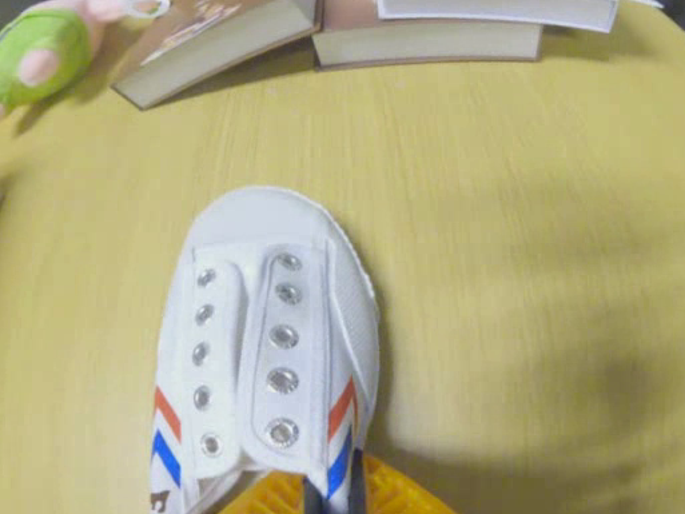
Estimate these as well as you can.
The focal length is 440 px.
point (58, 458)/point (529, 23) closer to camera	point (58, 458)
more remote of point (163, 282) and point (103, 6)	point (103, 6)
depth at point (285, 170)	26 centimetres
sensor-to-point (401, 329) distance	21 centimetres
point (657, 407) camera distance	16 centimetres
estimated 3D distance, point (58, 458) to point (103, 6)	47 centimetres
